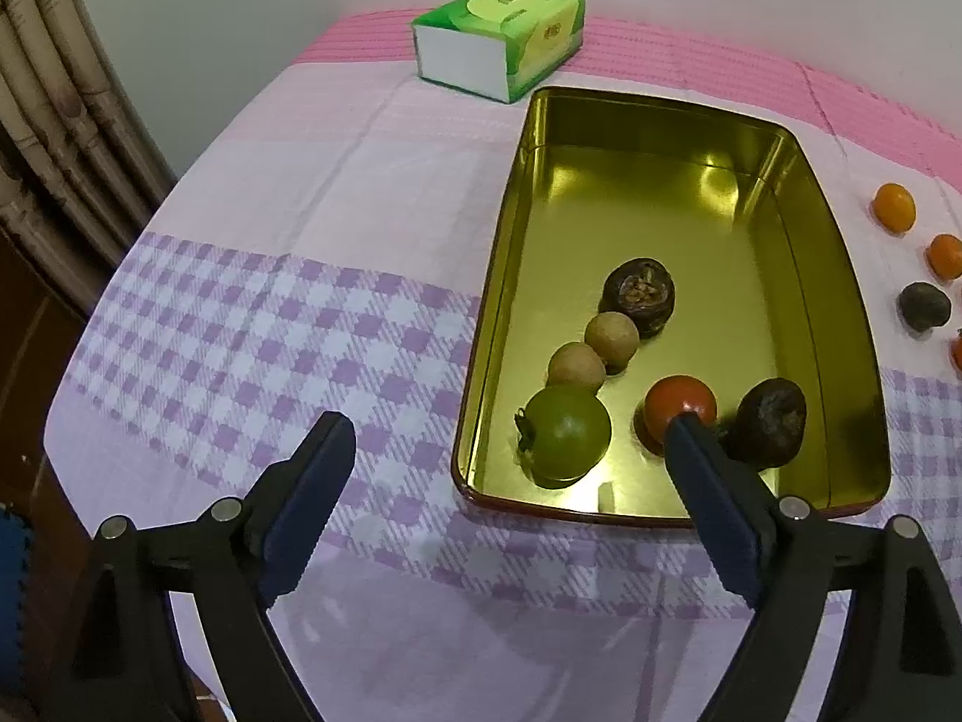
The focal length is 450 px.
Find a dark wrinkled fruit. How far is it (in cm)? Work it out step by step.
Location: (637, 295)
Edges: (610, 274), (672, 315)
Span in the image = √((672 - 610)² + (315 - 274)²) = 74 px
Physical span ≈ 3.6 cm
Depth = focal length · physical span / span in the image = 450 · 3.6 / 74 = 21.9 cm
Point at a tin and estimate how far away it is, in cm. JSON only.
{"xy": [845, 267], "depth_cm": 17.5}
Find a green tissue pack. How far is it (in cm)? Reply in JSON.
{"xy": [502, 41], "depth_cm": 28.3}
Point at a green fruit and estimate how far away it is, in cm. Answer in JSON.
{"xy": [568, 433], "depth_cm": 15.6}
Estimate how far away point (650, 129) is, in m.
0.265
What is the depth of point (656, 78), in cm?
35.3
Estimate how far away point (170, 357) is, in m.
0.210
